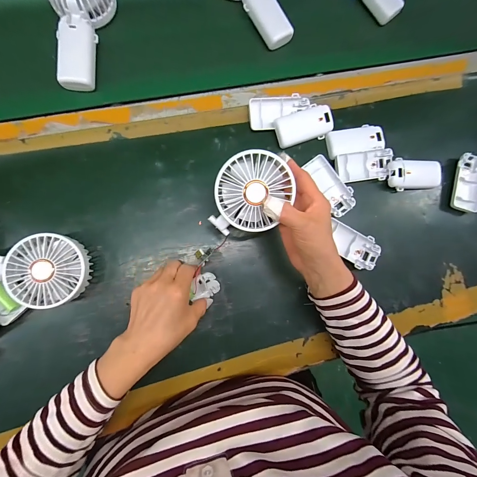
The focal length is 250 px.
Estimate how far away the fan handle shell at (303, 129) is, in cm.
38.1
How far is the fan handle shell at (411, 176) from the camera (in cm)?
40.4
